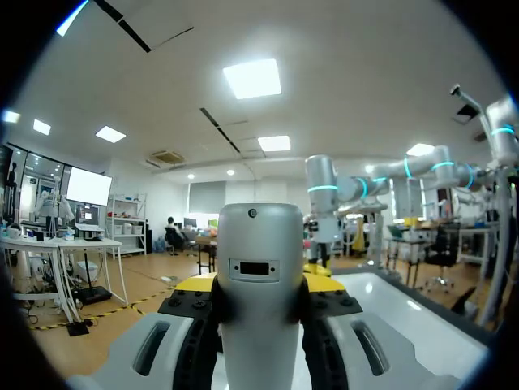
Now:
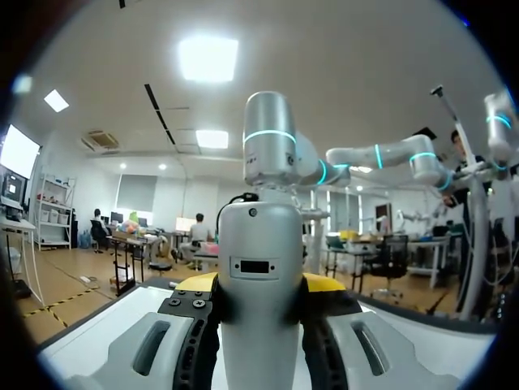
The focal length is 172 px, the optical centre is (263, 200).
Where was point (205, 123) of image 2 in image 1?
[265, 131]
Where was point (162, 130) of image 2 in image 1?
[225, 142]
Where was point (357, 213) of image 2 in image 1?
[419, 198]
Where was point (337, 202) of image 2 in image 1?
[400, 188]
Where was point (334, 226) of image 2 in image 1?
[398, 213]
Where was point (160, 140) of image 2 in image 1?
[225, 150]
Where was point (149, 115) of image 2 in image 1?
[210, 132]
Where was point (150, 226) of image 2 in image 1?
hidden
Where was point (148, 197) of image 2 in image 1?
[219, 200]
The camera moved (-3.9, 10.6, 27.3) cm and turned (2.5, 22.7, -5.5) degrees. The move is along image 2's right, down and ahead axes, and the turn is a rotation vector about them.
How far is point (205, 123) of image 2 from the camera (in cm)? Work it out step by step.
Match in image 1: (265, 131)
Lens distortion: too large to triangulate
Depth by eye ~ 256.8 cm
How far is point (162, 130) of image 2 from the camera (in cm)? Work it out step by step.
Match in image 1: (225, 142)
Lens distortion: too large to triangulate
Depth by eye ~ 260.8 cm
